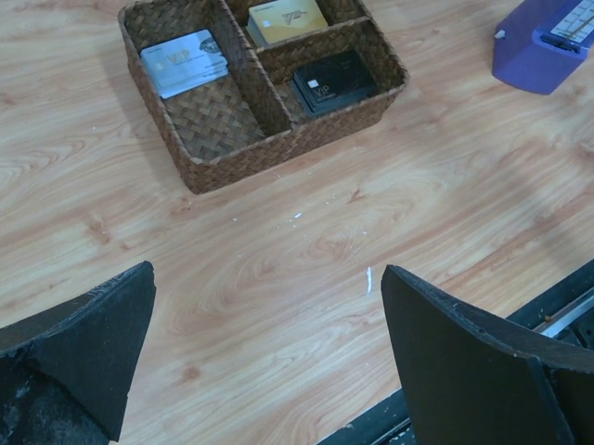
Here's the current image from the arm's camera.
At what distance from the camera does the spot at pixel column 339, row 402 appear? Answer: 15.8 in
how far away is the spot at pixel column 391, row 296 from the camera in this shot Answer: 5.6 in
Where along the depth axis is the spot at pixel column 539, row 420, counting from the camera? Answer: 2.6 in
